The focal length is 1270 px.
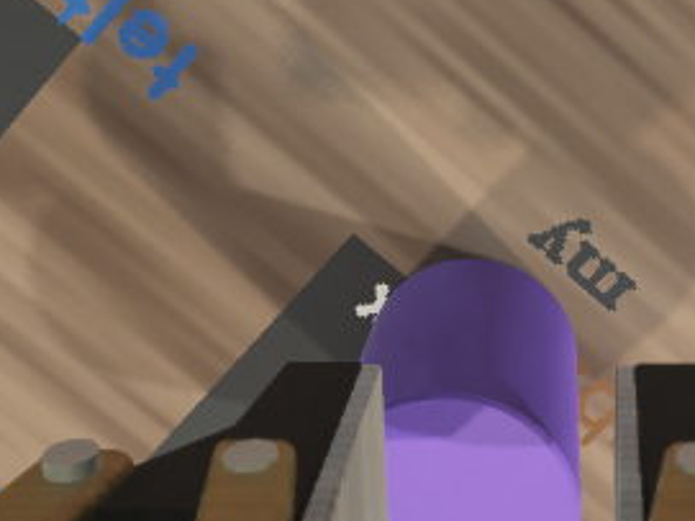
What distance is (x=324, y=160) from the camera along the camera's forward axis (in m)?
0.193

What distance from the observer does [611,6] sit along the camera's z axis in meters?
0.178

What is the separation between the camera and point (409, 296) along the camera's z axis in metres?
0.187

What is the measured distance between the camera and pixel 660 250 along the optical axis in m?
0.189

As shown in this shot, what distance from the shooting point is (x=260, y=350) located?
0.672ft

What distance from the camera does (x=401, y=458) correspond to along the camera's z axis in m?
0.153
